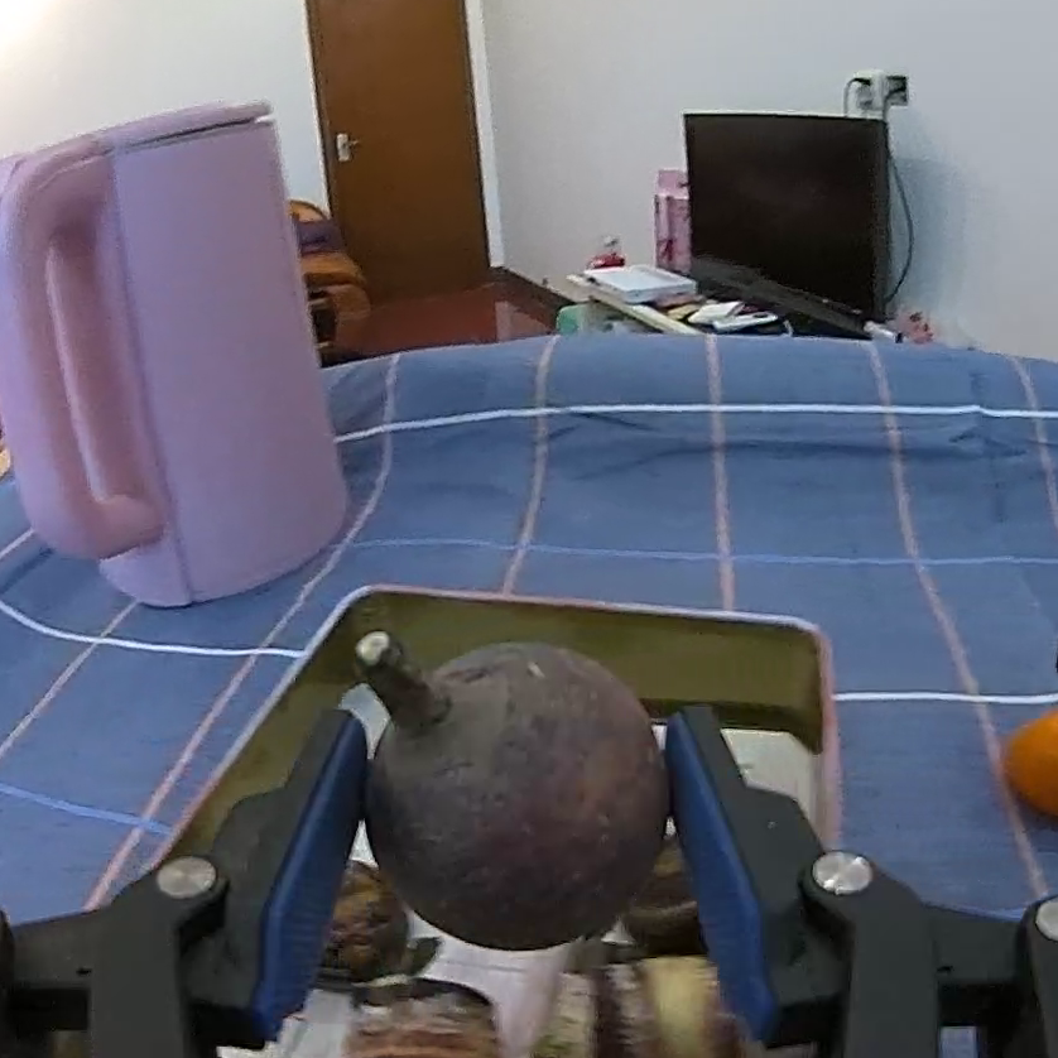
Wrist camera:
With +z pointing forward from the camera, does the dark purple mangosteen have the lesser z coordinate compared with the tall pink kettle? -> Yes.
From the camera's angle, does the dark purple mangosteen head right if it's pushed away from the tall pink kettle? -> Yes.
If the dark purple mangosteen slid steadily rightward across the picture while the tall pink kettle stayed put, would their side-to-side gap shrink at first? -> No.
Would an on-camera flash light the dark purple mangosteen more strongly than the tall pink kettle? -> Yes.
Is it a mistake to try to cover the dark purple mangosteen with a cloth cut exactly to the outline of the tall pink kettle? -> No.
